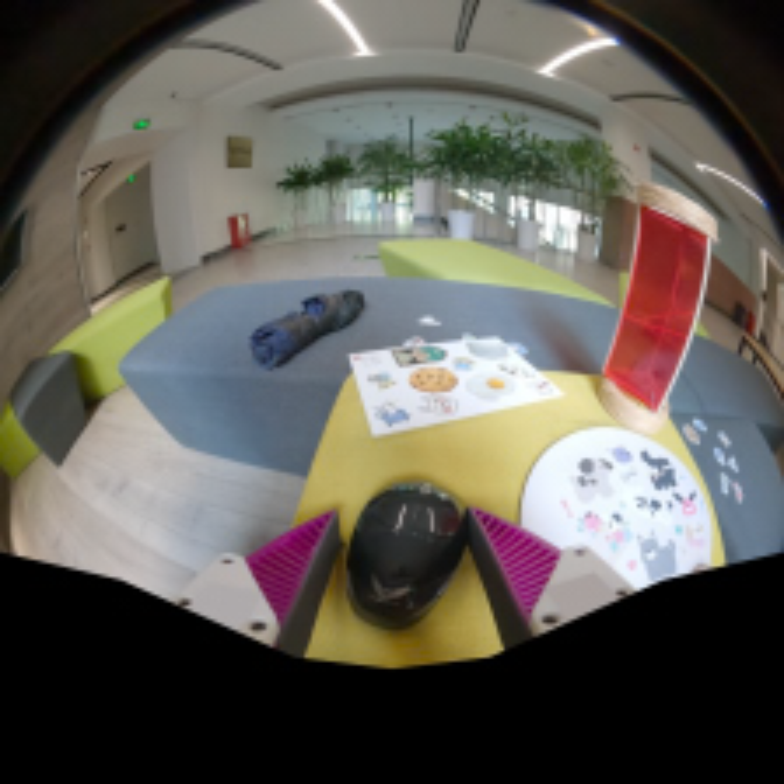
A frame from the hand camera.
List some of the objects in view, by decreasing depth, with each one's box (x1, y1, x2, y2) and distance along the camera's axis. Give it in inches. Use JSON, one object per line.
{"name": "green potted plant", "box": [276, 158, 315, 228], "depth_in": 193.4}
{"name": "green potted plant", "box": [315, 154, 354, 224], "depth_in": 190.3}
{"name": "green potted plant", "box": [357, 136, 413, 220], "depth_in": 186.4}
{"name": "red fire extinguisher box", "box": [228, 214, 252, 248], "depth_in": 160.7}
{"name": "green potted plant", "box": [486, 112, 528, 228], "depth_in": 107.5}
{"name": "green potted plant", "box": [424, 119, 497, 238], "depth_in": 105.2}
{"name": "green potted plant", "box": [511, 133, 560, 252], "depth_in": 102.5}
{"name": "lime green bench", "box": [378, 238, 612, 308], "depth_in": 39.0}
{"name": "dark blue folded umbrella", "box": [248, 290, 364, 371], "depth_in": 16.6}
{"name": "white rectangular sticker sheet", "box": [350, 336, 564, 438], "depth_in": 12.1}

